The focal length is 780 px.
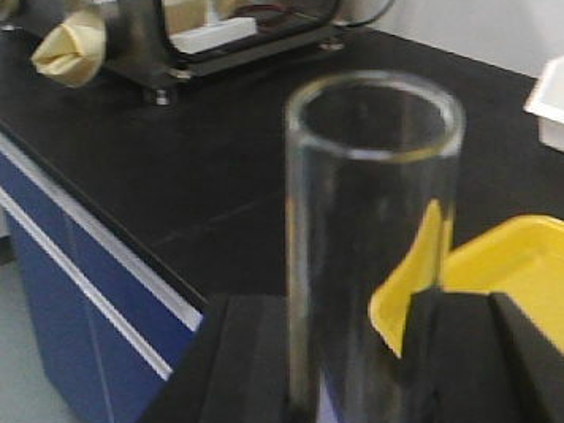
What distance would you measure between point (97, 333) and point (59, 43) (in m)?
0.451

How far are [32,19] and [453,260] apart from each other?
3.423 feet

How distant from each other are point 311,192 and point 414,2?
142.2 cm

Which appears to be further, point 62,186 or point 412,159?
point 62,186

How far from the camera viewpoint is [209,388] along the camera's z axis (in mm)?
99

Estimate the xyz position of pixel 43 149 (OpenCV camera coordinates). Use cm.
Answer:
(-32.8, -8.7, 112.0)

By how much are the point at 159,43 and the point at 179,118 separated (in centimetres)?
12.0

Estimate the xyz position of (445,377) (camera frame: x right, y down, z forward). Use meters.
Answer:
(0.020, 0.020, 0.097)

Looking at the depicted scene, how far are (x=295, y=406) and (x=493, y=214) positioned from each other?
837mm

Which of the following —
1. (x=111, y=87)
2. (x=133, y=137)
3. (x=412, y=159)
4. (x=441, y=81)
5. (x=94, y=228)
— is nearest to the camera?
(x=412, y=159)

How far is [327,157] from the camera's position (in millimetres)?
90

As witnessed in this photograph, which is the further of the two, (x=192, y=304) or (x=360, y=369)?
(x=192, y=304)

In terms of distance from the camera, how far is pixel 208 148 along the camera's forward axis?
1095mm

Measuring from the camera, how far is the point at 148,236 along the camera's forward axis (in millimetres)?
901

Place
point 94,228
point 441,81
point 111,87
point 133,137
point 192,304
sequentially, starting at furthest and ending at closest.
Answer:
point 111,87, point 441,81, point 133,137, point 94,228, point 192,304

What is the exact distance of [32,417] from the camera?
1662 mm

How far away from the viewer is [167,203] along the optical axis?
37.97 inches

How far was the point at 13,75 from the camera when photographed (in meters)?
1.400

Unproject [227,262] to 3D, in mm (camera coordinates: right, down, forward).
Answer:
(-57, 53, 842)

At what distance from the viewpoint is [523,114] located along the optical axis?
3.764 feet

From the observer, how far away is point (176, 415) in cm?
9.4

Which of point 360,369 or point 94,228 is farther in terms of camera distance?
point 94,228
